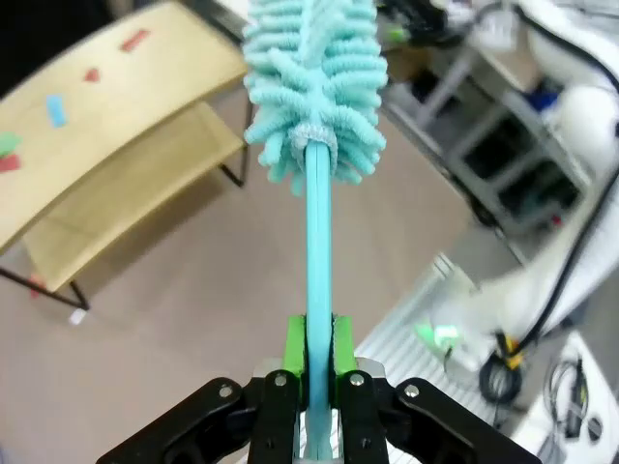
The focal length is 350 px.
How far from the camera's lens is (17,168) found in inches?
11.30

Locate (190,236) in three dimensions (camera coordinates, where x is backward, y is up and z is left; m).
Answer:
(-0.656, 0.004, 0.242)

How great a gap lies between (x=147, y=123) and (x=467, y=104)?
262.1 centimetres

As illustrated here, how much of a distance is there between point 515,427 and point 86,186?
1.11 meters

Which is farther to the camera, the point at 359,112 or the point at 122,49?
the point at 122,49

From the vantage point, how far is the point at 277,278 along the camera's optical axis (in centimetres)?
67.1

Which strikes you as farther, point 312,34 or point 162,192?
point 162,192

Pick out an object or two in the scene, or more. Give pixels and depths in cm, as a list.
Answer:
- duster [315,88]: 12.8 cm

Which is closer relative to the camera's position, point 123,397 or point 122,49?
point 122,49

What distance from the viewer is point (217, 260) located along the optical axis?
65.4 cm

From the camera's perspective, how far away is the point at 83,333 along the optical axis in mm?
545

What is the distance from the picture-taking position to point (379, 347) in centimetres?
81.3

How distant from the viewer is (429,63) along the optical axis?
8.040 ft

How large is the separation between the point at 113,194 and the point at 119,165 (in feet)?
0.17

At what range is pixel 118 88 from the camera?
0.34 m

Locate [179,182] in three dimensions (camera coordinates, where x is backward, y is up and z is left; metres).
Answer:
(-0.517, 0.088, 0.210)

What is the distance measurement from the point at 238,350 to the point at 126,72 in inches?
19.35

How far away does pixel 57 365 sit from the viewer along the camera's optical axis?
20.06 inches
